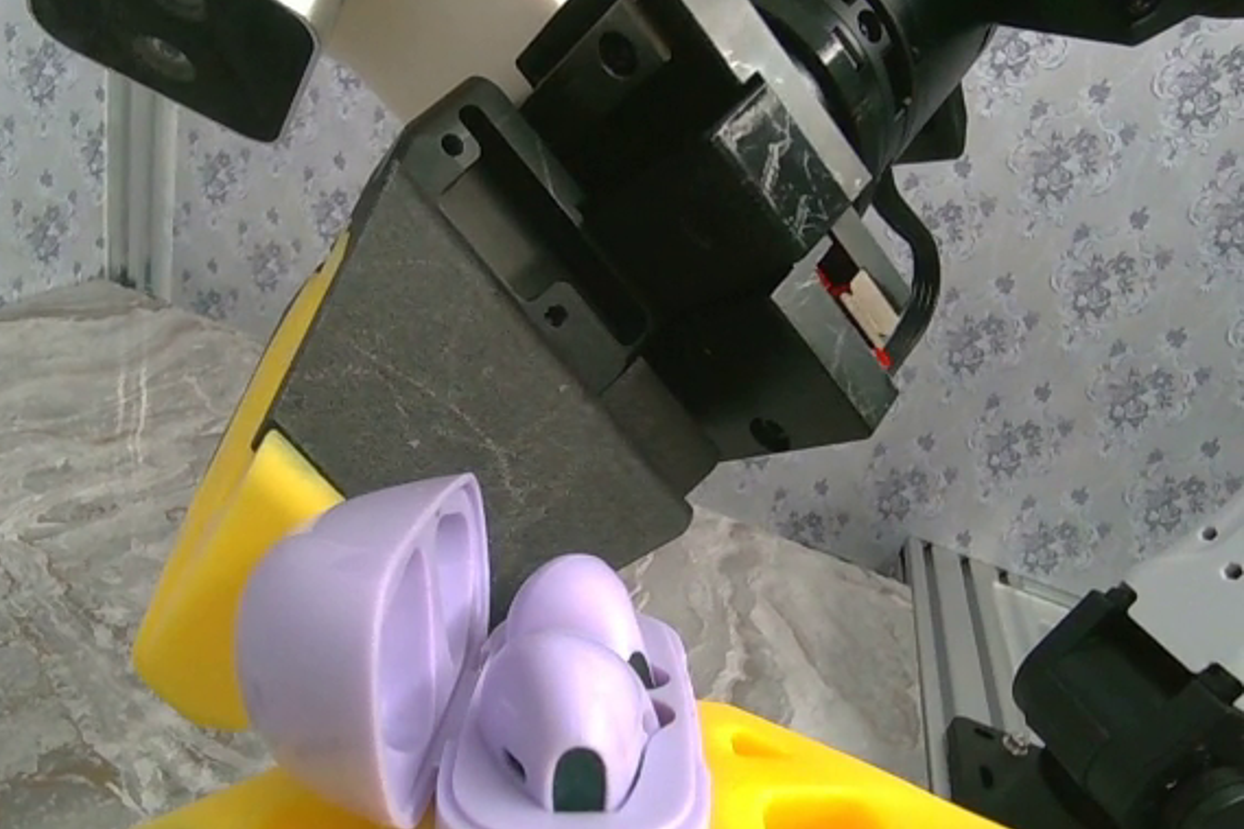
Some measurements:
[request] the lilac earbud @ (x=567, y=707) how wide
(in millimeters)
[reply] Looks like 13 millimeters.
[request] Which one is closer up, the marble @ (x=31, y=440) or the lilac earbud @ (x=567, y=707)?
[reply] It's the lilac earbud.
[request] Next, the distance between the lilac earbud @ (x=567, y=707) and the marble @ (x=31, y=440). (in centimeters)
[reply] About 56.0 centimeters apart.
